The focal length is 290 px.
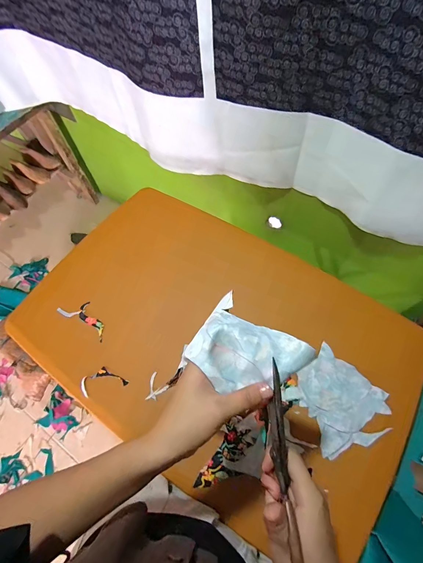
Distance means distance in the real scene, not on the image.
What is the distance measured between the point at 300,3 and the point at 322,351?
0.60 metres

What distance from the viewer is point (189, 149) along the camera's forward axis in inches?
33.45

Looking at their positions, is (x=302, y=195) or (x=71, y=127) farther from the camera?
(x=71, y=127)

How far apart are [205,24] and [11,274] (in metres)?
1.38

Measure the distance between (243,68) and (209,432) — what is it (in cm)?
66.8

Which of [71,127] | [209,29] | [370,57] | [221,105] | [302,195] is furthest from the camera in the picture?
[71,127]

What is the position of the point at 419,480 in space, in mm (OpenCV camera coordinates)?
(381, 366, 537)

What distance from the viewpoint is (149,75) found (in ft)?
2.22

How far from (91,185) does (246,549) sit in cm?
159.0

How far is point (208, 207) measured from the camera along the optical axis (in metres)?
1.13

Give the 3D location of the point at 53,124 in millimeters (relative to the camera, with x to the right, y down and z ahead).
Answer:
(-671, -668, 1243)

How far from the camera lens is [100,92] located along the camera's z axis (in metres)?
0.94

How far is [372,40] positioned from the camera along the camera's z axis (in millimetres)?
483

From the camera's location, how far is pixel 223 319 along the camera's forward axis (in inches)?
11.62

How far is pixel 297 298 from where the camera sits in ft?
1.70

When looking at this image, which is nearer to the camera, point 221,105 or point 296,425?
point 296,425

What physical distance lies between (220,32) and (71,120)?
951 millimetres

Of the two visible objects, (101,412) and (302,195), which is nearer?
(101,412)

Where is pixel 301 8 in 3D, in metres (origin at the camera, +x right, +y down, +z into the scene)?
(0.149, -0.454, 0.486)

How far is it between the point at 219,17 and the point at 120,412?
75.2cm

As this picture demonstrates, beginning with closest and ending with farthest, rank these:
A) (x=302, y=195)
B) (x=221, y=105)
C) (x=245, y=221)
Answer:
(x=221, y=105), (x=302, y=195), (x=245, y=221)

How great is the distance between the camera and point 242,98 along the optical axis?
65.4 cm

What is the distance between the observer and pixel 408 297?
2.952ft
